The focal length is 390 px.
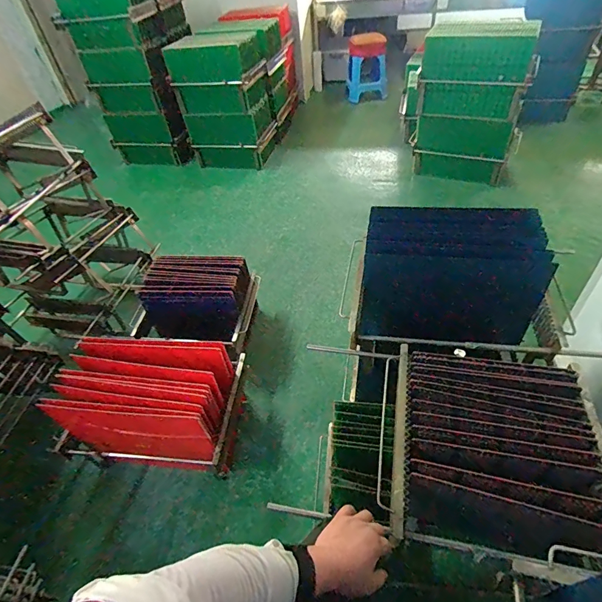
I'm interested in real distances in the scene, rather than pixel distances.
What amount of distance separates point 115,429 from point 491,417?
1.261 m

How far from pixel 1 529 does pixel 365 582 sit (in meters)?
1.353

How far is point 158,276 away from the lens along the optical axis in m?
1.747

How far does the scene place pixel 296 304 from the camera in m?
2.031

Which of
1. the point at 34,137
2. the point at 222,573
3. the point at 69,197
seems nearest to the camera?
the point at 222,573

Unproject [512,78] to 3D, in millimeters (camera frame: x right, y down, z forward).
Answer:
(1224, -1287, 2234)

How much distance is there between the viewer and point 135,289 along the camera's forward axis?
5.812 ft

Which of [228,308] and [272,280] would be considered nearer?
[228,308]

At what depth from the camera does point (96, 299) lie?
6.824 ft

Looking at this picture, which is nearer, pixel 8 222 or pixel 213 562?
pixel 213 562

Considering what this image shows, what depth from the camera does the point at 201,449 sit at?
4.693 feet

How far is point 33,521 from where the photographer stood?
51.81 inches

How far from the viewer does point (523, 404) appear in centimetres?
80.9

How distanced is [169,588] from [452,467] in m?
0.571

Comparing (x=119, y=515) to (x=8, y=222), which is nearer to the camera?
(x=119, y=515)

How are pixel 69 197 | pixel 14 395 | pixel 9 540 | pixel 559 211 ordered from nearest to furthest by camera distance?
1. pixel 9 540
2. pixel 14 395
3. pixel 69 197
4. pixel 559 211

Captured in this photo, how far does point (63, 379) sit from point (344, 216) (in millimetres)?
1900

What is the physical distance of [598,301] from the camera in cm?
129.4

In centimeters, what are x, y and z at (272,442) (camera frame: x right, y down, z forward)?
(-11.0, 55.0, 150.0)

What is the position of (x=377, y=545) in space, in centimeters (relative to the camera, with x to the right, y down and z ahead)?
(11.7, 37.2, 58.6)

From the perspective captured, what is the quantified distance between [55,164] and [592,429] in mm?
2364

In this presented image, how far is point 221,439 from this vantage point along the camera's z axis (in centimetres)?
127.2

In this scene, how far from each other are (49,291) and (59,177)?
20.42 inches
